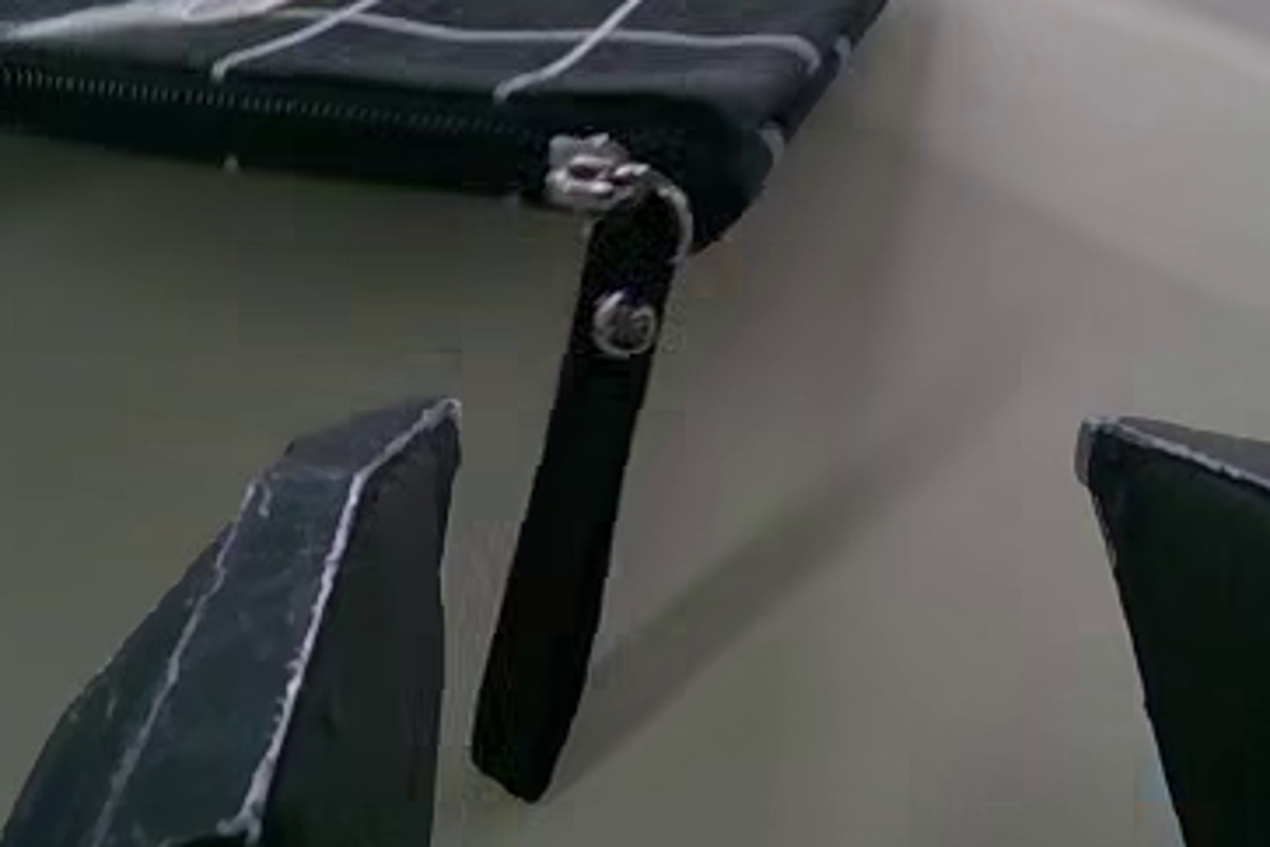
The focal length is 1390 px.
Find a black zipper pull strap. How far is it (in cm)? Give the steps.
Pixel: (641, 218)
Endpoints: (541, 797), (626, 155)
Size in pixels = sqrt((626 - 541)^2 + (797 - 155)^2) = 648 px
Real size: about 6.9 cm
Distance from the camera = focal length * real size / size in pixels = 1390 * 6.9 / 648 = 14.8 cm
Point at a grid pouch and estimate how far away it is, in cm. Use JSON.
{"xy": [309, 50], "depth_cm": 17.1}
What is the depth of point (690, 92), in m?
0.143
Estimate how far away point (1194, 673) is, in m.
0.085
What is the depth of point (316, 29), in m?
0.180
